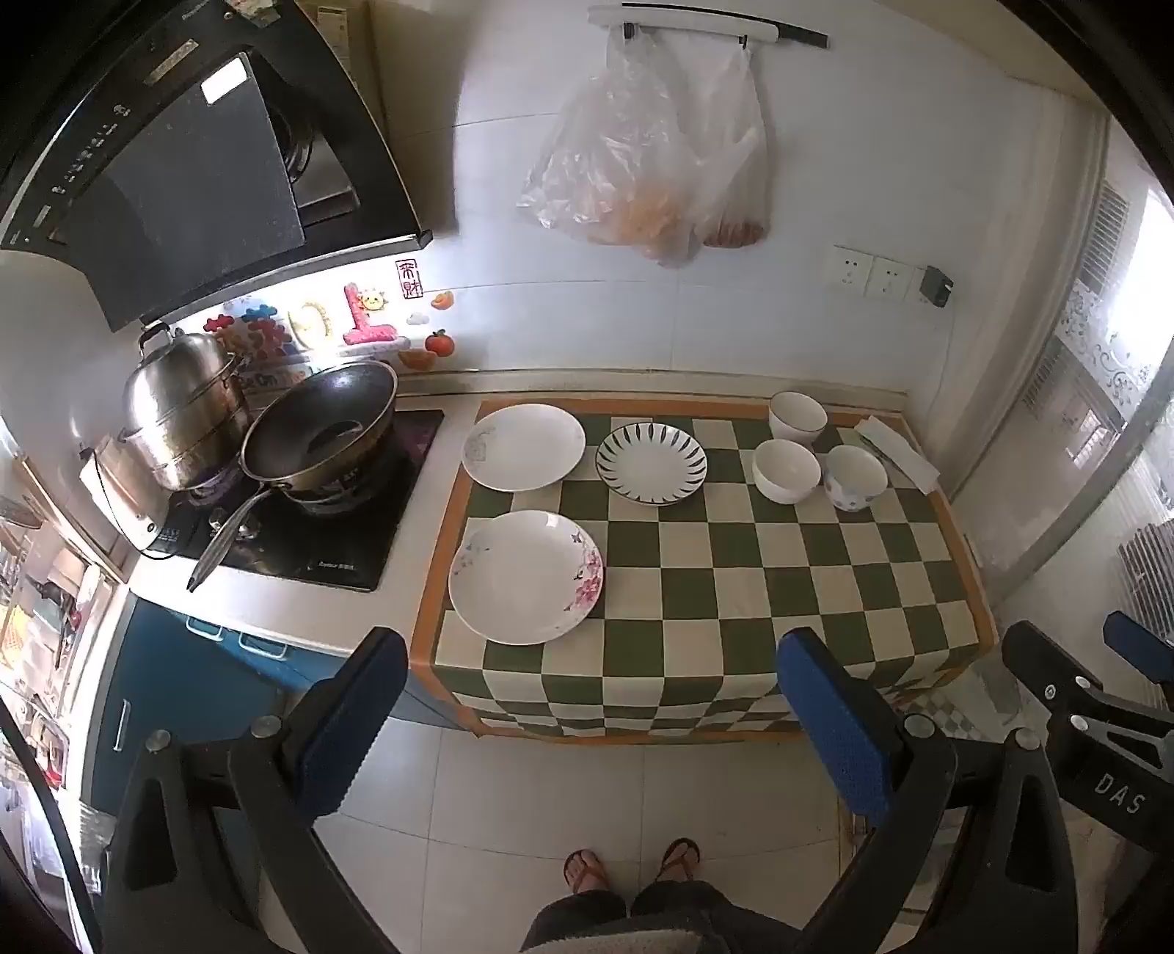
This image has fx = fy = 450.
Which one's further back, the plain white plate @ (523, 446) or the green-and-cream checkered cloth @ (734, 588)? the plain white plate
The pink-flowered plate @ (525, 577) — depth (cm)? 62.5 centimeters
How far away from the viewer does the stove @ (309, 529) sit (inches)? 26.7 inches
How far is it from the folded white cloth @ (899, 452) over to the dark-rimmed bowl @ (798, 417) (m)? 0.231 meters
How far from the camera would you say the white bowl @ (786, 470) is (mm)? 714 millimeters
